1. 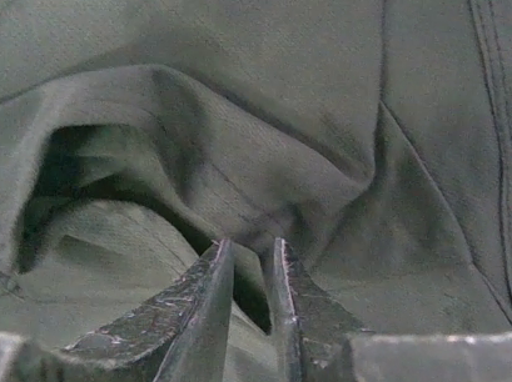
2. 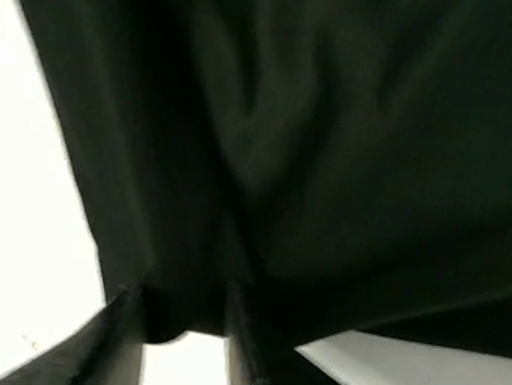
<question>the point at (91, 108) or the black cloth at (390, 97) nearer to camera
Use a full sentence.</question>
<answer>Of the two, the point at (91, 108) and the black cloth at (390, 97), the one nearest the camera is the black cloth at (390, 97).</answer>
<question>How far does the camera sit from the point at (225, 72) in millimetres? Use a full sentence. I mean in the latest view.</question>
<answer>By my estimate, the point at (225, 72) is 138 mm from the camera.</answer>
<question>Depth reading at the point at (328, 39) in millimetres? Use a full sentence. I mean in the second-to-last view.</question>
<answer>Relative to the camera, the point at (328, 39) sits at a depth of 151 mm.</answer>
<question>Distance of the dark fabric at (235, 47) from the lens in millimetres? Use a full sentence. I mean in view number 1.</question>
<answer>The depth of the dark fabric at (235, 47) is 154 mm.</answer>
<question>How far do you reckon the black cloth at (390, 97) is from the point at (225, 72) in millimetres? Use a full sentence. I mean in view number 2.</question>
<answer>As the crow flies, the black cloth at (390, 97) to the point at (225, 72) is 39 mm.</answer>
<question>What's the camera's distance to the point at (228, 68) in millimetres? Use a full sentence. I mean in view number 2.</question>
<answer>From where the picture was taken, the point at (228, 68) is about 138 mm away.</answer>
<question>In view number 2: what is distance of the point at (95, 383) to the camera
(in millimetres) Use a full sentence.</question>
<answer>The image puts the point at (95, 383) at a depth of 92 mm.</answer>
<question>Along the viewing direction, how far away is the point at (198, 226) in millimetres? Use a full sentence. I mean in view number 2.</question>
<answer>The camera is separated from the point at (198, 226) by 146 mm.</answer>
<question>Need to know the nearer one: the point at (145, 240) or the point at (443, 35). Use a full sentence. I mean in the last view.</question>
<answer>Of the point at (443, 35) and the point at (145, 240), the one nearer the lens is the point at (443, 35).</answer>
